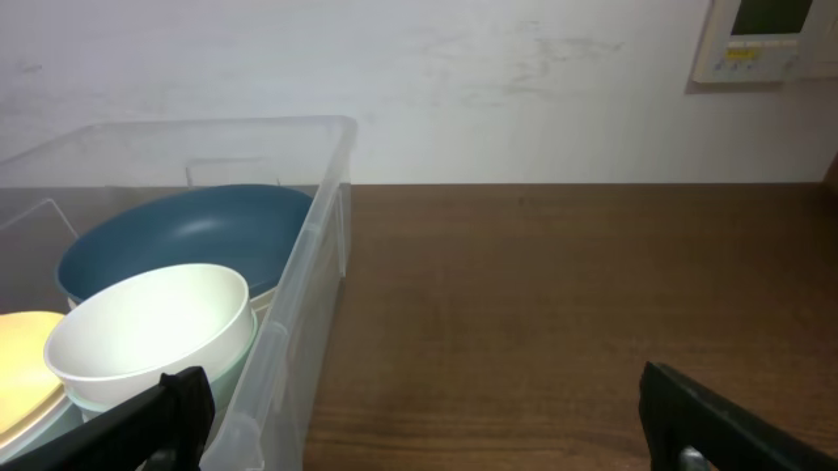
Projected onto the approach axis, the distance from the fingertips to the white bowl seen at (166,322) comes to 9.7 cm.
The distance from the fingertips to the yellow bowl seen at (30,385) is 24.9 cm.
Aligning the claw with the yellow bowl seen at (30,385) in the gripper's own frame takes 20.7 cm to the left and 9.7 cm down.
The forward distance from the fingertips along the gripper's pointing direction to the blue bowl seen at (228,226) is 32.0 cm.
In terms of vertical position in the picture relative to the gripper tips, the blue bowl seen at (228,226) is further up.
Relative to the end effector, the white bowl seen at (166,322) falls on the left.
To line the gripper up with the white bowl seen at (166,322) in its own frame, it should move 12.2 cm to the left and 5.4 cm down.
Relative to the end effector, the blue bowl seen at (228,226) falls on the left.
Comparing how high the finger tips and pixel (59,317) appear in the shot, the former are lower.
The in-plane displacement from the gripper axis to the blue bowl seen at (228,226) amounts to 19.2 cm to the left and 10.1 cm down.
